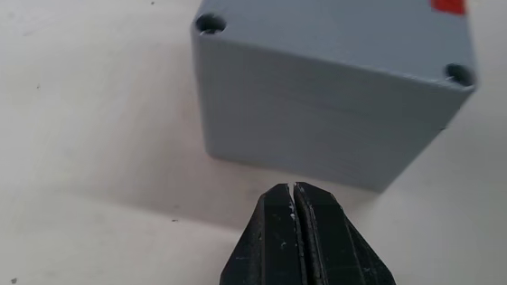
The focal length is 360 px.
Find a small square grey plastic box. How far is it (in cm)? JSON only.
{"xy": [333, 53], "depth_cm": 8.4}
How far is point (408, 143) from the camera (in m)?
0.102
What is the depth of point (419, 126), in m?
0.095
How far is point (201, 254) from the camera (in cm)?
11.1
